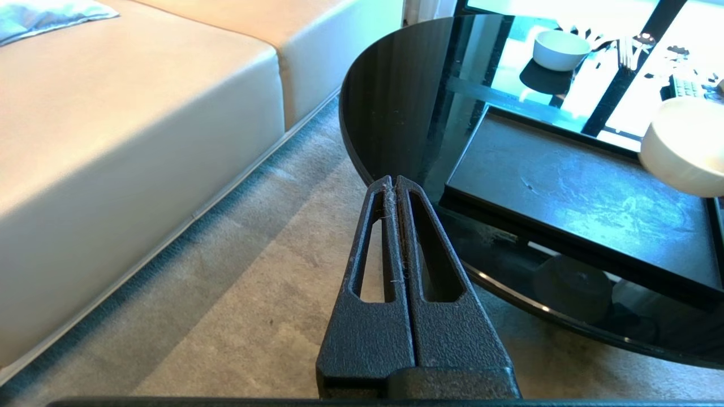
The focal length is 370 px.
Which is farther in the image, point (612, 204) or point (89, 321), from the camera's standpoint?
point (89, 321)

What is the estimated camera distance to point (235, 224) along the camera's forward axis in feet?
3.413

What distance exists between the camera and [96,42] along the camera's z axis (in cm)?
80.7

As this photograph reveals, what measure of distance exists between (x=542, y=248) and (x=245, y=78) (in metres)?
0.705

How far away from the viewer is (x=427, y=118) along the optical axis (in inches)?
25.90

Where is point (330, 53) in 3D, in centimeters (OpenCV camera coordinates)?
(-10.1, -48.8, 113.9)

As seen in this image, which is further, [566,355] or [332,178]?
[332,178]

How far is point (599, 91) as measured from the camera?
76.1cm

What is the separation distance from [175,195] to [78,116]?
0.217 metres

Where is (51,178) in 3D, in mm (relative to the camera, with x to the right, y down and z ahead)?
(-457, -49, 538)

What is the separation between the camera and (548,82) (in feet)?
2.547

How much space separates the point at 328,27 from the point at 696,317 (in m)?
1.039

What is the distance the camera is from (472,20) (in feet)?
3.212

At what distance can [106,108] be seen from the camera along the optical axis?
0.649 metres

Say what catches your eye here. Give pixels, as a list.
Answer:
- dish (687,147)

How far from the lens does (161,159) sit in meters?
0.698

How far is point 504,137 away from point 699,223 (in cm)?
29.0

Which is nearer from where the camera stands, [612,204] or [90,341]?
[612,204]
